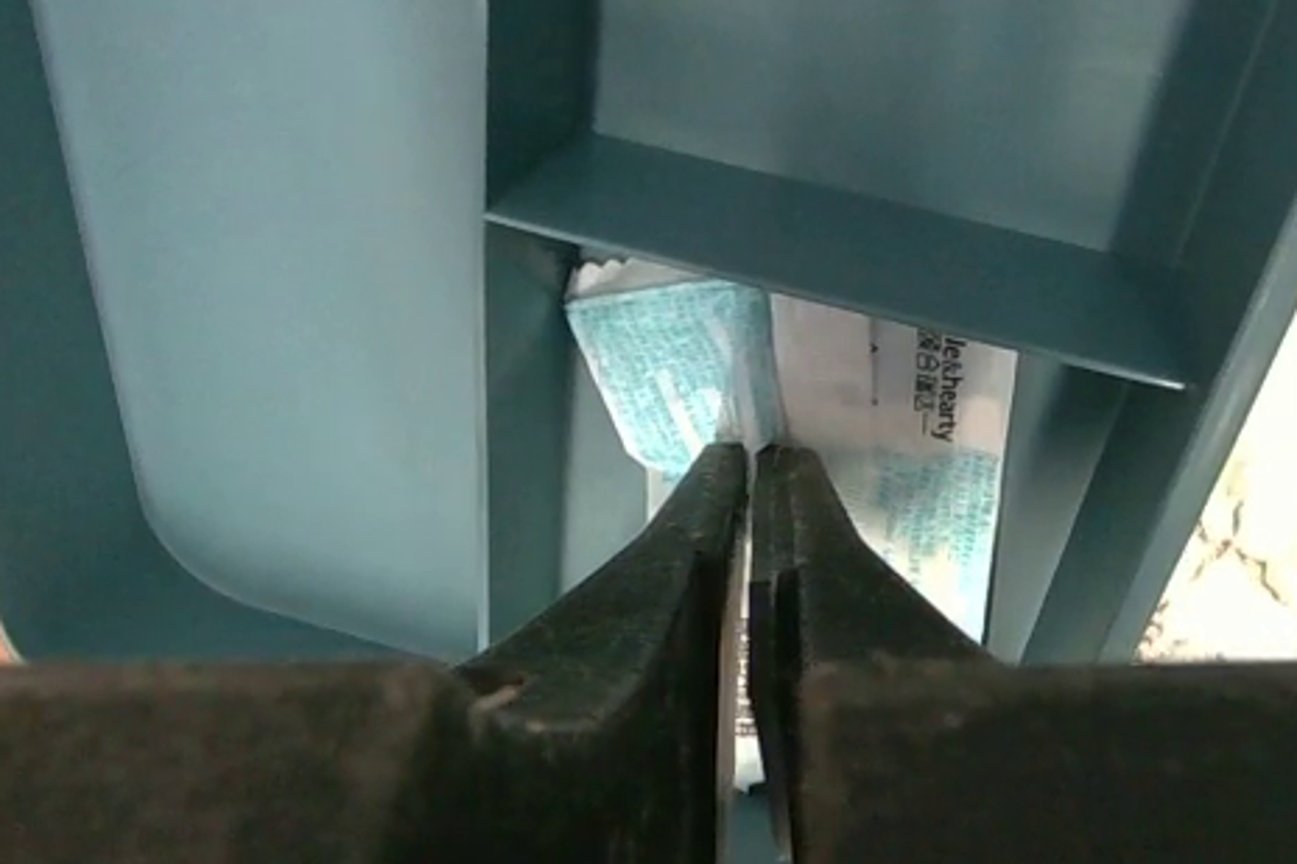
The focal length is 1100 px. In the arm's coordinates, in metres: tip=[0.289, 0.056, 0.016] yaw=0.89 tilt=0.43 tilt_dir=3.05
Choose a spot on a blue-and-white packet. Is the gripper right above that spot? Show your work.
Blue-and-white packet: at (859, 454)
Going straight down, the gripper lands at: (763, 452)
Error right in the picture ≈ 0.014 m
Error up in the picture ≈ 0.008 m
Picture right, in the arm's axes = (cos(yaw), sin(yaw)) = (cos(0.89), sin(0.89)) = (0.629, 0.777)
Picture up, in the arm's axes = (-sin(yaw), cos(yaw)) = (-0.777, 0.629)
Move = error right × picture right + error up × picture up = 0.014 × (0.629, 0.777) + 0.008 × (-0.777, 0.629) = (0.003, 0.016) m
New position = tip + move = (0.289, 0.056) + (0.003, 0.016) = (0.292, 0.072) m
Length of the move = √(0.003² + 0.016²) = 0.016 m
Lined up (within 0.02 m)? 0.016 < 0.02, so yes
